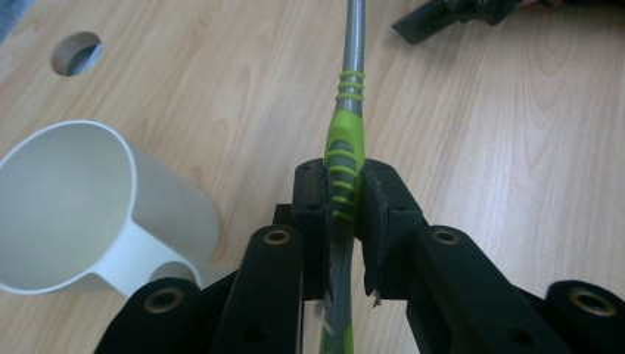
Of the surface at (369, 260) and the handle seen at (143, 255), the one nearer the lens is the surface at (369, 260).
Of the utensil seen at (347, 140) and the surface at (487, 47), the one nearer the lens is the utensil seen at (347, 140).
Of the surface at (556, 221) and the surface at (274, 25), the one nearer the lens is the surface at (556, 221).
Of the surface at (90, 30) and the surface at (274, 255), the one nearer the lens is the surface at (274, 255).
